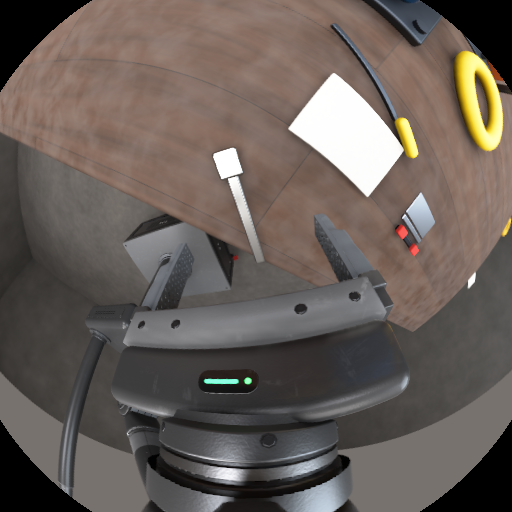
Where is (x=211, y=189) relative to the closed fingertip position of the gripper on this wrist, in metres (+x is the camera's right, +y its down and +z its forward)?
(-0.046, -0.062, 0.045)

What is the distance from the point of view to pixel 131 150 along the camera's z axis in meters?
0.159

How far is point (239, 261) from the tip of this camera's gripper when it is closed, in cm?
114.1

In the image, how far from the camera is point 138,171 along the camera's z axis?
17.6 centimetres

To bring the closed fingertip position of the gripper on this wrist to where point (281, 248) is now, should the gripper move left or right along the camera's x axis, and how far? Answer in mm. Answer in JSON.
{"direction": "right", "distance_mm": 41}

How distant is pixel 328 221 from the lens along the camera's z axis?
0.127m

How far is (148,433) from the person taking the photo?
247 millimetres

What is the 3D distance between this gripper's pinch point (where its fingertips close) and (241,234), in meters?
0.085

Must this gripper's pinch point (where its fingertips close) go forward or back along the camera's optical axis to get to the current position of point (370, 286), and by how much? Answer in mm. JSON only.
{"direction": "back", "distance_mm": 94}

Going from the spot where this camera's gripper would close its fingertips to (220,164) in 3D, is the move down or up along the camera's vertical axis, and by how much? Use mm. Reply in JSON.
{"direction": "up", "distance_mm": 81}

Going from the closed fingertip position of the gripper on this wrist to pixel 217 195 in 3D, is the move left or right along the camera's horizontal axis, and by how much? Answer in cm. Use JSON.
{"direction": "left", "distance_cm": 4.0}

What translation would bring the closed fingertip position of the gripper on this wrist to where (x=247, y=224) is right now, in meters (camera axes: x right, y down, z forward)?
(-0.005, -0.023, 0.068)

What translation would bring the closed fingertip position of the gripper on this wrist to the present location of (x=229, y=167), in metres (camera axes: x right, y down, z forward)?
(-0.023, -0.078, 0.023)

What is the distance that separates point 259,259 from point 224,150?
149 mm

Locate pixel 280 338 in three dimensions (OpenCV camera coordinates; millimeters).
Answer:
(8, 26, 54)

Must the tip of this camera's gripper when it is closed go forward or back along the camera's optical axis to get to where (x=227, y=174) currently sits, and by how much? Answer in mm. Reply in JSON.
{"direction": "forward", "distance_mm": 28}

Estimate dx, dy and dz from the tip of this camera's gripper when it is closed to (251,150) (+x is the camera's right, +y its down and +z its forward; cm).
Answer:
(0.1, -9.7, 2.0)

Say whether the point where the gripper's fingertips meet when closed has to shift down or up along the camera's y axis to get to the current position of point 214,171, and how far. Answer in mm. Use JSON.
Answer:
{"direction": "up", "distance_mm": 79}
